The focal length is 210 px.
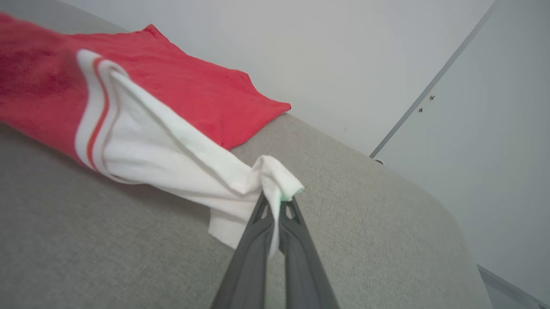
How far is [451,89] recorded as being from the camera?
0.508 meters

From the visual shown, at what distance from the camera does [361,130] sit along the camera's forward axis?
57.1 cm

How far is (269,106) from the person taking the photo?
1.211 feet

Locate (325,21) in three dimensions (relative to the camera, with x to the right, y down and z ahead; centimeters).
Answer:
(11.4, -33.4, 47.1)

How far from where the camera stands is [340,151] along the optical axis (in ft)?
1.205

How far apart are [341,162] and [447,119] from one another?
1.390 ft

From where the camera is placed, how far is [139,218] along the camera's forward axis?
0.163 meters

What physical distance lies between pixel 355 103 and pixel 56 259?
0.586 metres

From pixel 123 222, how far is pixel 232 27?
0.556m

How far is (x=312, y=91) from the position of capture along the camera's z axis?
0.559m

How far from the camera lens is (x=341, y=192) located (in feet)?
0.903

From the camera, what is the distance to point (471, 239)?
689mm

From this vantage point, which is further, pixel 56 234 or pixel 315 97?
pixel 315 97

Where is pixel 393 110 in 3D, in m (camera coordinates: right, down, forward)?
(0.293, -0.148, 0.520)

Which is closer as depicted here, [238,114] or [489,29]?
[238,114]

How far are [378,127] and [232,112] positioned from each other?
419 mm

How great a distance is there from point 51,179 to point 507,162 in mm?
890

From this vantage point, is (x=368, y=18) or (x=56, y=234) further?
(x=368, y=18)

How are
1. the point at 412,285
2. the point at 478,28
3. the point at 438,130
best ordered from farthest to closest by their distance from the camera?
the point at 438,130 > the point at 478,28 > the point at 412,285

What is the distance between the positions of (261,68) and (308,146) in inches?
13.79

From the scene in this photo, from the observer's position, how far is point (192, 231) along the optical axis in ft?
0.556

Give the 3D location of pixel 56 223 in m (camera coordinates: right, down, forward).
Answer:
(-0.154, 0.038, 0.142)

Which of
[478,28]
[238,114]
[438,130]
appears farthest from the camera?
[438,130]
